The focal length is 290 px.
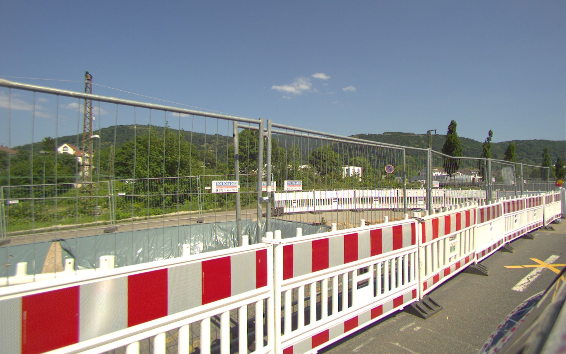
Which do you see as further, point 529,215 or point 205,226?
point 205,226

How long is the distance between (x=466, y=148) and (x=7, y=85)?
26983mm

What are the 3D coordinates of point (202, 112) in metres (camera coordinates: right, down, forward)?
(-0.58, -0.44, 2.20)

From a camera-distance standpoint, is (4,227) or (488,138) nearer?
(4,227)

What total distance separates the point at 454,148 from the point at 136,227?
76.1 ft

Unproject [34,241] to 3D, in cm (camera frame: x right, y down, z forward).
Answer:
(-896, 238, 1071)

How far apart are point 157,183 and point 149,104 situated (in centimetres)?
1685

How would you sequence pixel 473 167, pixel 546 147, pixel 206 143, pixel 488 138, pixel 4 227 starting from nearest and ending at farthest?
pixel 206 143 → pixel 473 167 → pixel 4 227 → pixel 488 138 → pixel 546 147

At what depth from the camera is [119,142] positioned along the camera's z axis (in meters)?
1.85

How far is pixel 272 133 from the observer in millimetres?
2665

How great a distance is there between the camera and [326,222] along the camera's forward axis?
10.4m

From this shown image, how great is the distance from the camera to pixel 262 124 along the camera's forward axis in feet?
8.72

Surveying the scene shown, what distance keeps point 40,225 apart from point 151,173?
5.79 metres

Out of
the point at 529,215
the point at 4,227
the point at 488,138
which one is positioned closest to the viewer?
the point at 529,215

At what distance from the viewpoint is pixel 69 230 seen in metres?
13.6

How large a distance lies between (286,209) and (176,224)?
4961 mm

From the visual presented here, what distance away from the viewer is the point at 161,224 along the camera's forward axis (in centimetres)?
1294

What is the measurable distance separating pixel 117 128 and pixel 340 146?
2.24 meters

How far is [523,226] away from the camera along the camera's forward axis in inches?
287

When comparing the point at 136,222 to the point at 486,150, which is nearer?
the point at 136,222

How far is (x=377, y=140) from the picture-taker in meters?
3.80

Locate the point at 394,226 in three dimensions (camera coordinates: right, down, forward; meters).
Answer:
(3.72, 1.65, 9.45)

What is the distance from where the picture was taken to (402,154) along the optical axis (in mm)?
4763
